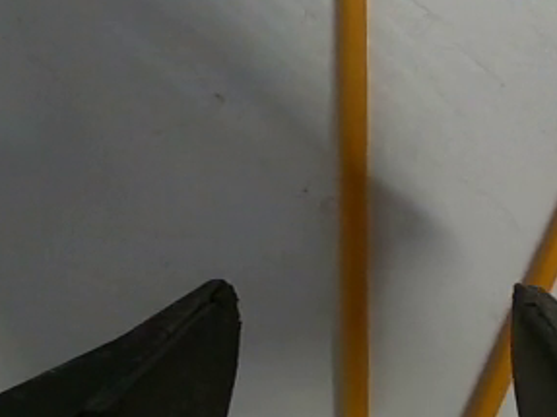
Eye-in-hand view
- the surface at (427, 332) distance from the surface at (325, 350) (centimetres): 2.7
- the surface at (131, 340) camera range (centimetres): 11.4
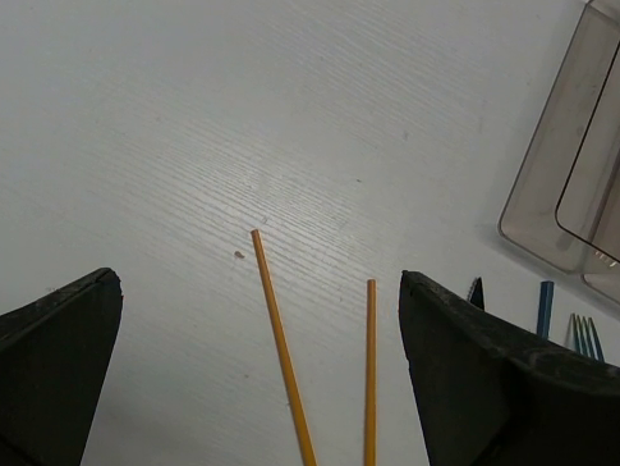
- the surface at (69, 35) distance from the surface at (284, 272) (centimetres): 21.7
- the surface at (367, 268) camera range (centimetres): 35.9
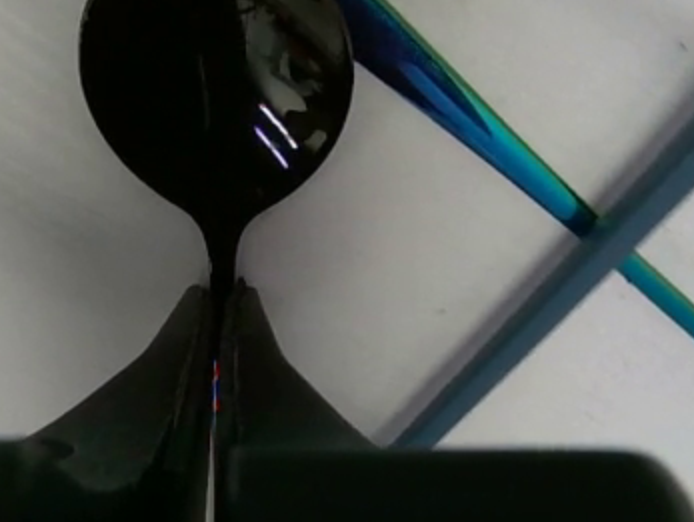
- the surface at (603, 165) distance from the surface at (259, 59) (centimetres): 6.3
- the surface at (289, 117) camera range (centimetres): 11.5
